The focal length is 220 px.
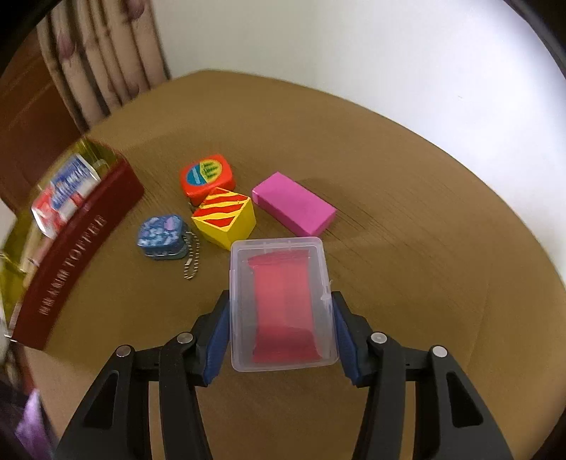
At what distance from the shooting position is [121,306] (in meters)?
0.14

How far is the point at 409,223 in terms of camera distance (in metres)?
0.17

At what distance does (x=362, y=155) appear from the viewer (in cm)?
21.8

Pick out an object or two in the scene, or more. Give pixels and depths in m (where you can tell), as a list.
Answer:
- clear plastic case [283, 304]
- bench [407, 248]: 0.156 m

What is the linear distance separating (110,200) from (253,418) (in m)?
0.22

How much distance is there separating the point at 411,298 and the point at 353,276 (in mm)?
49

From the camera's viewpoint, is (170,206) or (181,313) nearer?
(181,313)

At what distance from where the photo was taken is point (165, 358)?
60 mm

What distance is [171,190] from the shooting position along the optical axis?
0.21 meters

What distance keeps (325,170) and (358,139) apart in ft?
0.25

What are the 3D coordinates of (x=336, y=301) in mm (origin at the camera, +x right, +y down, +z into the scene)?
(27, 29, 100)

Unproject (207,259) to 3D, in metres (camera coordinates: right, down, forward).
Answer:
(-0.055, 0.015, 0.162)

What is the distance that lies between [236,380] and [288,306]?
0.07m

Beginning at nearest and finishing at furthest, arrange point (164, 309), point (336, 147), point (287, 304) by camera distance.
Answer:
point (287, 304) → point (164, 309) → point (336, 147)

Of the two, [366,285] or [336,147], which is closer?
[366,285]

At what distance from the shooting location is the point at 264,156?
0.22 m

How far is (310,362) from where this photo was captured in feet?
0.30

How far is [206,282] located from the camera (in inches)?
6.01
